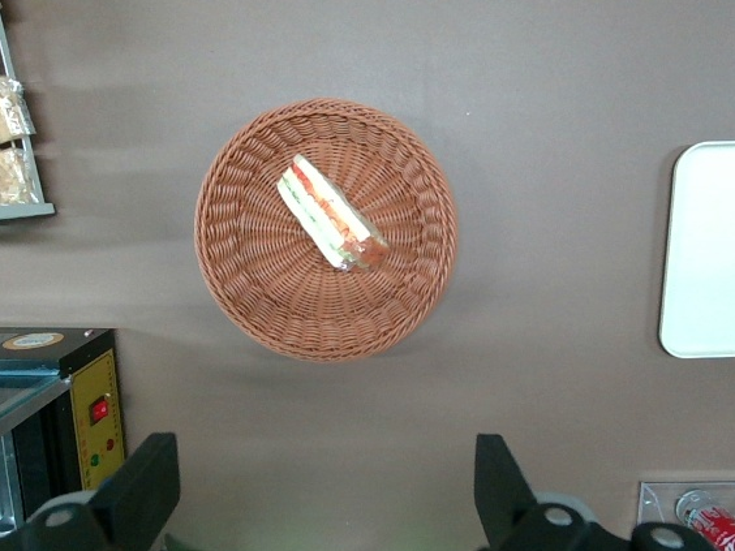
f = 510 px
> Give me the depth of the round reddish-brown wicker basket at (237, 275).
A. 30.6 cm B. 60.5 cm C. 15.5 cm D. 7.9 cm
B
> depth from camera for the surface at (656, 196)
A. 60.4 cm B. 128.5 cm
A
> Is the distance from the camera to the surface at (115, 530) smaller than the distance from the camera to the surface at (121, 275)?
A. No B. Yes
B
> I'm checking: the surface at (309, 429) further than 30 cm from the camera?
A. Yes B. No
A
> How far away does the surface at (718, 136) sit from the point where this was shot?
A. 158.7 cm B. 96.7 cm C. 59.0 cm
C
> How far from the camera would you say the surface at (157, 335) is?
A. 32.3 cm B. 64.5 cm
B
